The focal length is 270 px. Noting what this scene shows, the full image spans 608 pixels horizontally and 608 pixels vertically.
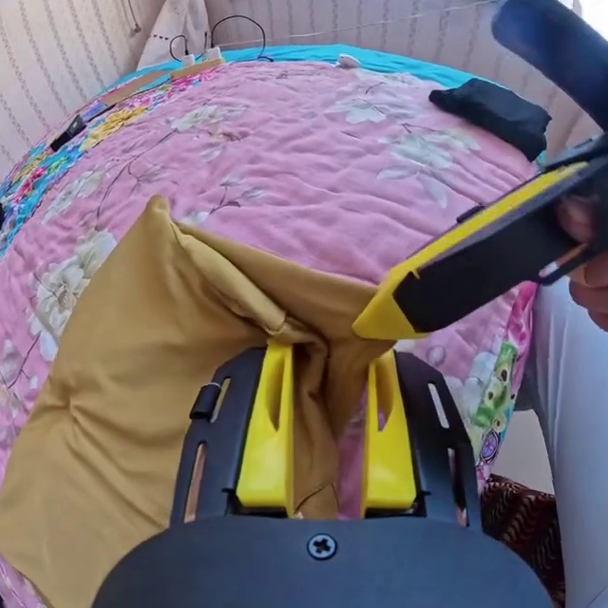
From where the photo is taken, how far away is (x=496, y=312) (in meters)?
0.243

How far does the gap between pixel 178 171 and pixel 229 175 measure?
0.377 feet

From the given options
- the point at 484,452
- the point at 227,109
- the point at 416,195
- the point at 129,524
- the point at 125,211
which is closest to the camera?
the point at 129,524

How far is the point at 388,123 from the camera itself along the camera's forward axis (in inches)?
16.25

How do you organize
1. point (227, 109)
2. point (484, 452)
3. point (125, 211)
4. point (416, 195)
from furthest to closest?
point (227, 109)
point (125, 211)
point (416, 195)
point (484, 452)

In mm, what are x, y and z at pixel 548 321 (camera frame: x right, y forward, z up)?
(320, 257, -13)

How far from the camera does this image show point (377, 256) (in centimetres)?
26.6

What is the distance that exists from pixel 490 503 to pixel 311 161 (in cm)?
76.3

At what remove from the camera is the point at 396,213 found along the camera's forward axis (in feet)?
0.960

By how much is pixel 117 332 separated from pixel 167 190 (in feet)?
0.803

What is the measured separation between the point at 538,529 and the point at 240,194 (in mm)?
712

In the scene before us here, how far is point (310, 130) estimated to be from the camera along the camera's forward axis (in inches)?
16.20

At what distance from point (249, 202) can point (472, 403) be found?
13.40 inches

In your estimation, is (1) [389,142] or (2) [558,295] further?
(1) [389,142]

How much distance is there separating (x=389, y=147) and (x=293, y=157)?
150 millimetres

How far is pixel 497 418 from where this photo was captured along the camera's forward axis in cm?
22.1

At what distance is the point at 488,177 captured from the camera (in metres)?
0.327

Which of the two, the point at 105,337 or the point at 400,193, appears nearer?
the point at 105,337

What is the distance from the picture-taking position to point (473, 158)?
0.349 meters

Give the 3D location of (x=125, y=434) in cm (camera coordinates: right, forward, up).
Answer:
(-16.9, 19.9, -11.3)

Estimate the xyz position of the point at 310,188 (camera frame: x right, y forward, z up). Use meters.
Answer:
(0.005, 0.328, 0.148)

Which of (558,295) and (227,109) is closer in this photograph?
(558,295)

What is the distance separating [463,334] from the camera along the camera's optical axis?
0.228 meters
